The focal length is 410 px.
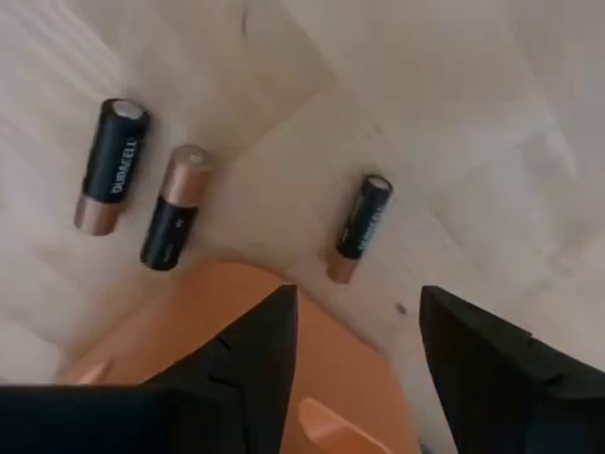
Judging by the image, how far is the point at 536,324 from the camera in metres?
0.166

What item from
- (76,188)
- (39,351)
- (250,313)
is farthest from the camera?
(39,351)

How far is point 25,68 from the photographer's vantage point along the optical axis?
5.06 inches

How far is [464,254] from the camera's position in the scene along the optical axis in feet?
0.490

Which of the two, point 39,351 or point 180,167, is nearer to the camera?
point 180,167

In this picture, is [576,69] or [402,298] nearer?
[576,69]

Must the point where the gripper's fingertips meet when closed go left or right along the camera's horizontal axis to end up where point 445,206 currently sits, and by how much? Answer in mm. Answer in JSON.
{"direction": "right", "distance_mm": 33}

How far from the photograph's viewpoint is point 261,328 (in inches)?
3.10

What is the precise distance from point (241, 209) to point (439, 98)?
76 mm

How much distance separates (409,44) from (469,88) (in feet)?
0.072

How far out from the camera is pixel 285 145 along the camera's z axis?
5.24 inches

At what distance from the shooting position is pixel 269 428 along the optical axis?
7.5 cm

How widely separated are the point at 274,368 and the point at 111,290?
0.131 meters

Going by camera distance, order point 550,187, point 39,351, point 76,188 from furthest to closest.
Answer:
point 39,351
point 76,188
point 550,187

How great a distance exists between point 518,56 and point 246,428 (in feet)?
0.372

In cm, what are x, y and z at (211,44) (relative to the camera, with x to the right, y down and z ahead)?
(-2.6, -5.2, 11.8)

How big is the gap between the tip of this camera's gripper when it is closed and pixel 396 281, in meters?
0.056

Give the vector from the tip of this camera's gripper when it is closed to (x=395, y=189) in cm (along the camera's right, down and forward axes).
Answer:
(1.5, -3.2, 2.9)

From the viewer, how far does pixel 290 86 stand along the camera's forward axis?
4.80 inches

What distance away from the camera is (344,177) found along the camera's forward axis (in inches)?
5.40

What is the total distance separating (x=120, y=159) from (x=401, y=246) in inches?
3.95

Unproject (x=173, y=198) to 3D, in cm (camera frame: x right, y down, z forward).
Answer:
(-4.3, -0.9, 13.9)

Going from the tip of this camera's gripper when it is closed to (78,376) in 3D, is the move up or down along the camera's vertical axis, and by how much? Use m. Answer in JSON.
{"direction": "down", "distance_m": 0.049}

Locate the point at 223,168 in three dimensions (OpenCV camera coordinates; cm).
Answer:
(-2.6, -2.0, 14.0)

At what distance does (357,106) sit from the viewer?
12.3 centimetres

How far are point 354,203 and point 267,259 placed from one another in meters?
0.042
